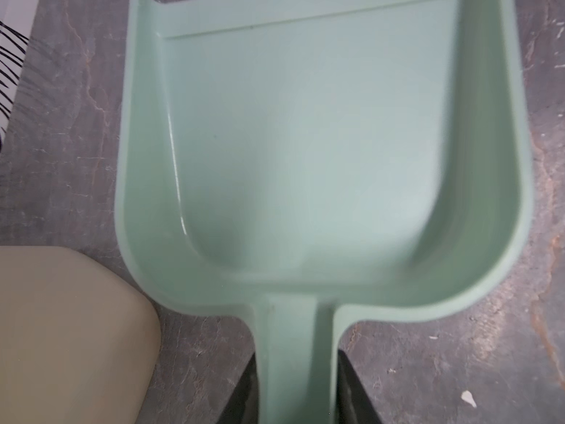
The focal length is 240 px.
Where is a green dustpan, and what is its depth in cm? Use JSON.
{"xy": [325, 190], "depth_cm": 10.6}
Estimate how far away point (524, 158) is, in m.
0.071
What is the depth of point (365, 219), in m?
0.103
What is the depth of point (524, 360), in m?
0.160
